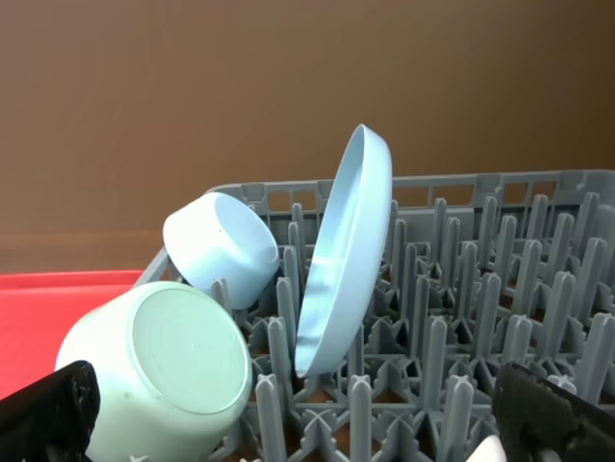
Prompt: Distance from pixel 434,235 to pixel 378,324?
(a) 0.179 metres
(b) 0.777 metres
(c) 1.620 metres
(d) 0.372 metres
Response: a

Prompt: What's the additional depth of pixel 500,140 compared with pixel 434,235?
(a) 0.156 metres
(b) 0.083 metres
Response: b

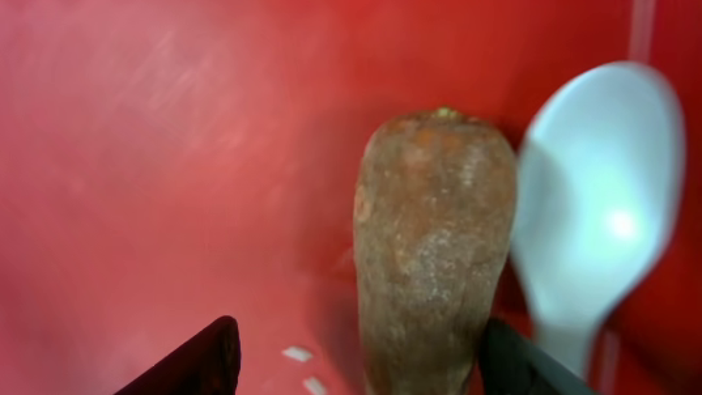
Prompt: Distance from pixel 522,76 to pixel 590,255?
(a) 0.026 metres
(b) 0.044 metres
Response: b

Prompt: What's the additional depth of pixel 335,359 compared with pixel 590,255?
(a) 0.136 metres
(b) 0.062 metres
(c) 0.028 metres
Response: c

